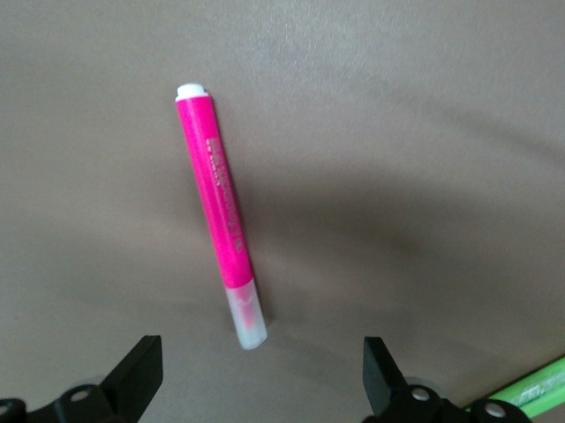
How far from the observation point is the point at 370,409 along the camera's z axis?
20.1 cm

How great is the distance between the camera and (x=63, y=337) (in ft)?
0.693

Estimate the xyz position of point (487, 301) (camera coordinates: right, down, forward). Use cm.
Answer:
(10.4, 4.5, 17.5)

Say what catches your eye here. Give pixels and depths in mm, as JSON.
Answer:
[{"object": "pink marker", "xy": [222, 217], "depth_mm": 165}]

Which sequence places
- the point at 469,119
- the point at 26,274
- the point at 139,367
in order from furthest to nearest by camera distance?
1. the point at 26,274
2. the point at 469,119
3. the point at 139,367

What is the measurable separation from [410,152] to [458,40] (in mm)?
50

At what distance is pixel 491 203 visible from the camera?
0.161 meters

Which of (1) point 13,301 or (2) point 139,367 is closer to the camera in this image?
(2) point 139,367

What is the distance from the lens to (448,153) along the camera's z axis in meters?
0.157

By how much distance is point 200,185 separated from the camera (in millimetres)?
162

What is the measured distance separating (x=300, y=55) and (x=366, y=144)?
0.051 metres

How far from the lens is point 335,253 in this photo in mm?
177

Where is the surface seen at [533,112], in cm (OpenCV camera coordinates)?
(10.9, -4.5, 14.9)

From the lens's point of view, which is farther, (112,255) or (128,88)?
(112,255)

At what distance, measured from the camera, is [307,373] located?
199 mm

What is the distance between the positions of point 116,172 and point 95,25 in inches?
2.71

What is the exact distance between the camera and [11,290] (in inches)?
8.08

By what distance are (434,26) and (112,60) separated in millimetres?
147
